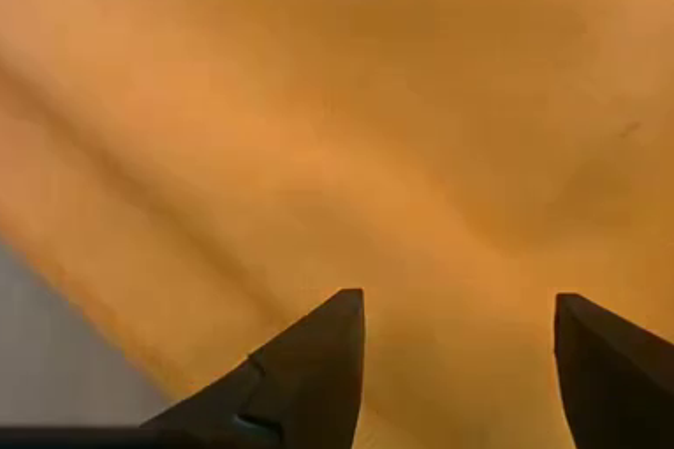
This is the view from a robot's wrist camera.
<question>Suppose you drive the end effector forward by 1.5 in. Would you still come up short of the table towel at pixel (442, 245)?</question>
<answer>no</answer>
